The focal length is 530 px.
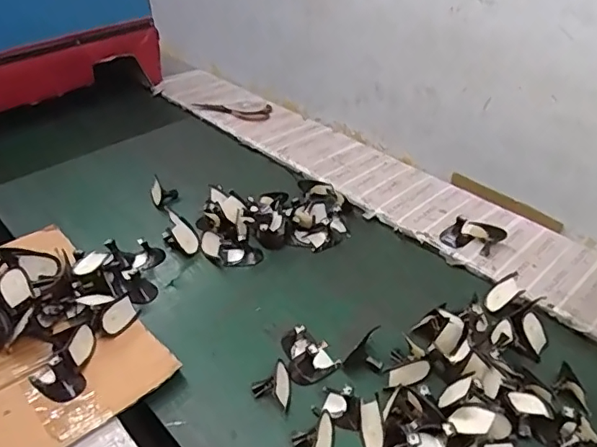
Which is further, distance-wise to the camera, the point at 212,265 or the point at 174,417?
the point at 212,265

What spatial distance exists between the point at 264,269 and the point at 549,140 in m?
1.182

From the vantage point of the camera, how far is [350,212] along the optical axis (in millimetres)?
1053

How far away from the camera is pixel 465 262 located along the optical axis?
0.924 metres

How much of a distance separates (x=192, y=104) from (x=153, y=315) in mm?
749

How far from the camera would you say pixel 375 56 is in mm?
1995

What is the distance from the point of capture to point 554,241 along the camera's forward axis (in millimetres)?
953

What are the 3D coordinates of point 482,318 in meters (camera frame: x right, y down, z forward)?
(0.278, 0.143, 0.797)

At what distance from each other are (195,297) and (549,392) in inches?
21.52

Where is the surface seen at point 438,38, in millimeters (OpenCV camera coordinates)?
(478, -630, 1801)

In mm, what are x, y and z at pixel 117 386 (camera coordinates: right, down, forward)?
(-243, 219, 712)

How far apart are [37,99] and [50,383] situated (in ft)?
2.965

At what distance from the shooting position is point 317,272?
93.3 centimetres

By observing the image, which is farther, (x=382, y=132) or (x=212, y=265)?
(x=382, y=132)

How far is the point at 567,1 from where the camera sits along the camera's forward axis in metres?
1.523

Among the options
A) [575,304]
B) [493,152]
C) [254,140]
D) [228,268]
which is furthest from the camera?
[493,152]

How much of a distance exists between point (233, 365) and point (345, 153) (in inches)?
24.15

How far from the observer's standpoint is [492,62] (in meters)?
1.733

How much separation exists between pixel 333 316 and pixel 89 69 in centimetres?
98.6

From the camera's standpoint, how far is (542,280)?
34.49 inches

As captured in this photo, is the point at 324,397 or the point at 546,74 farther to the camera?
the point at 546,74

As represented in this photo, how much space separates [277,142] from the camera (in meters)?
1.265

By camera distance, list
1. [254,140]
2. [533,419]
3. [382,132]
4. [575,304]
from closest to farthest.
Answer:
1. [533,419]
2. [575,304]
3. [254,140]
4. [382,132]
